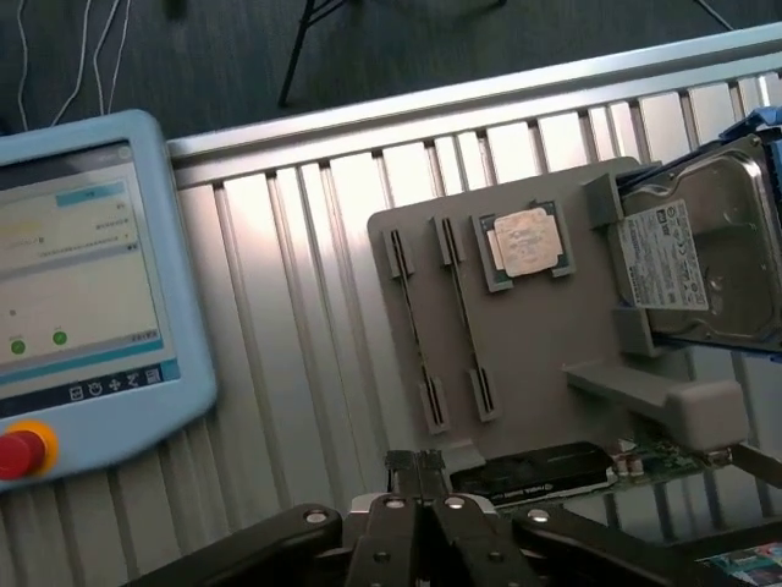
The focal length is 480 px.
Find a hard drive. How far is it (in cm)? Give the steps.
Pixel: (692, 250)
Opposite edges: (695, 157), (695, 341)
Apparent size = 341 - 157 = 184 px
True size ≈ 10.6 cm
Distance = focal length × true size / apparent size = 480 × 10.6 / 184 = 27.7 cm
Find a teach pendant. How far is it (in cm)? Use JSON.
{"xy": [84, 280], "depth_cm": 31.7}
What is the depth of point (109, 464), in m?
0.311
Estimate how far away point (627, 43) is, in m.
1.207
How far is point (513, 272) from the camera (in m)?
0.336
